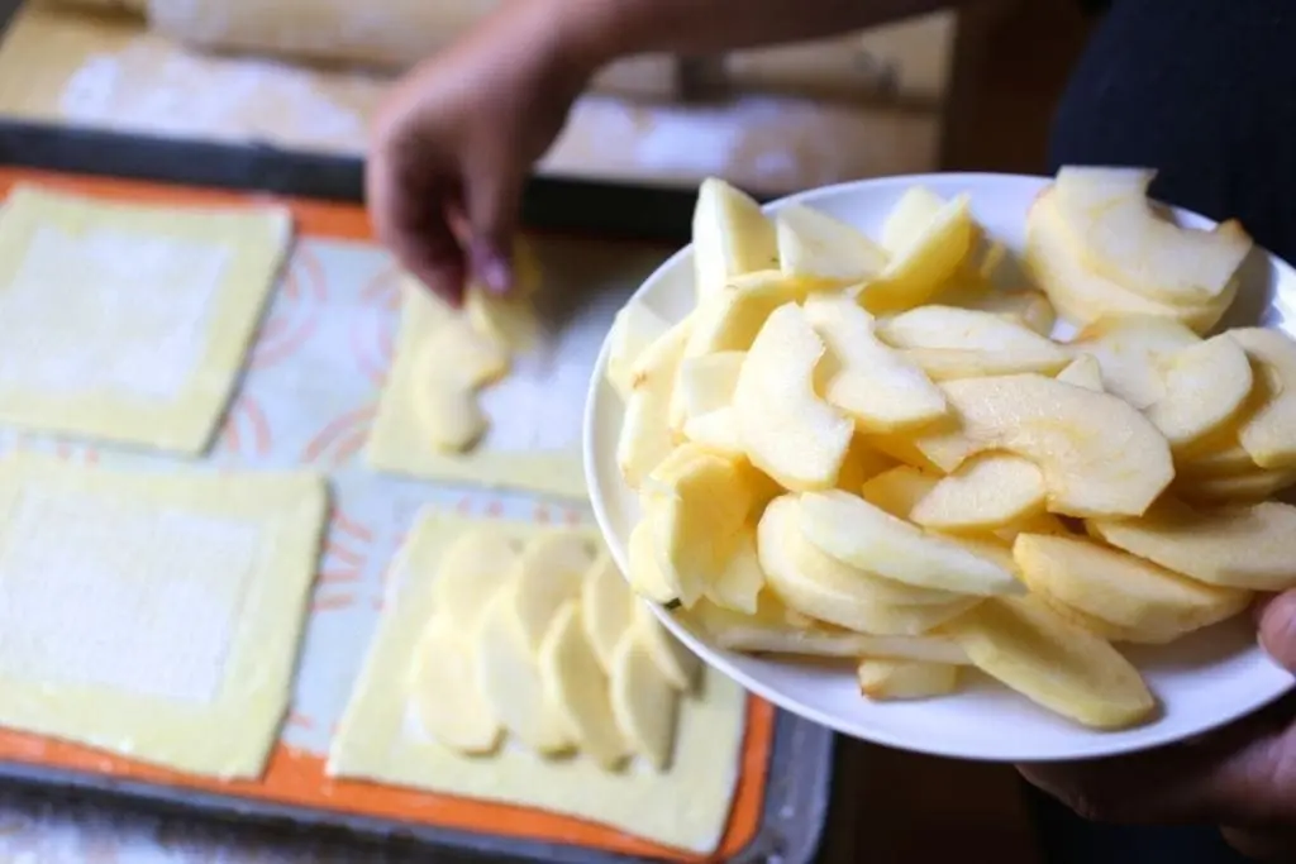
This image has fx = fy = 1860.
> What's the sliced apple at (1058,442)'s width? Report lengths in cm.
3.1 cm
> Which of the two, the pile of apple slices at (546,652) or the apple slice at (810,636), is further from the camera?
the pile of apple slices
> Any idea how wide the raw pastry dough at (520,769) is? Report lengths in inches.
5.4 in
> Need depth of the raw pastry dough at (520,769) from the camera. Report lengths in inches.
25.5 in
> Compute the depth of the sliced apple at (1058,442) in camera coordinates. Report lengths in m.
0.458 m
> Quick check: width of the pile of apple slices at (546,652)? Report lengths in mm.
82 mm
